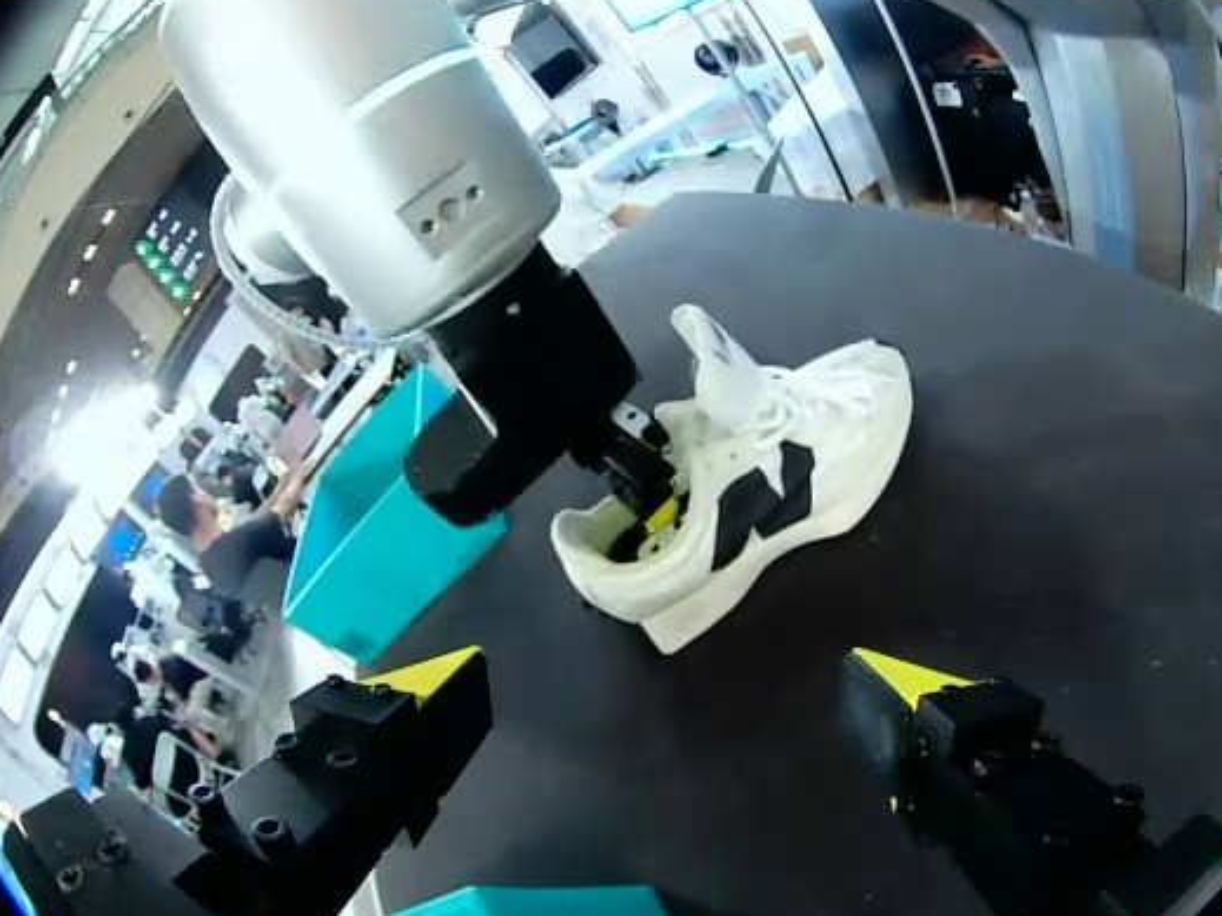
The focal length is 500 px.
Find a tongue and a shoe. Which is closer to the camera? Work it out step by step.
Tongue: at (728, 380), depth ≈ 27.9 cm
Shoe: at (785, 455), depth ≈ 31.0 cm
Comparison: 27.9 < 31.0
Closer to the camera: tongue
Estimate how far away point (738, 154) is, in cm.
366.1
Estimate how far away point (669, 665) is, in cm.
34.1
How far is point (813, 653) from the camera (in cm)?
29.2
